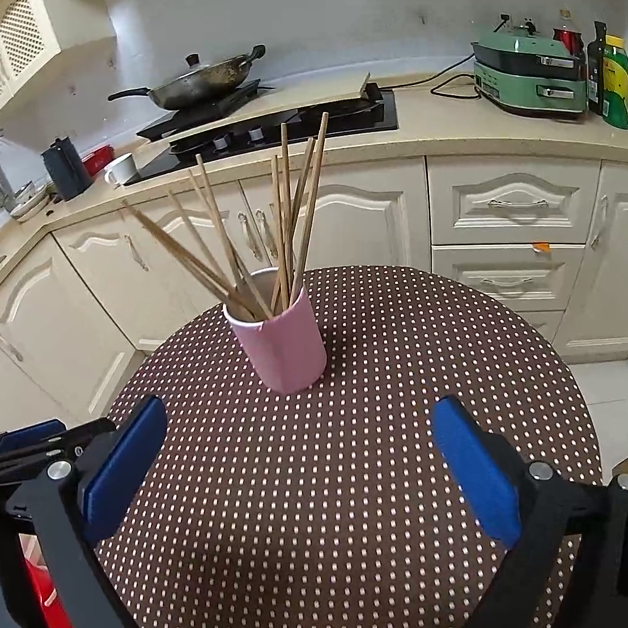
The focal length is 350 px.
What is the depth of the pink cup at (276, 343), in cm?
33.6
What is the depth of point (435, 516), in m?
0.232
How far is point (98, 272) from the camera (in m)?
1.083
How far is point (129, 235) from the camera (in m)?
0.923
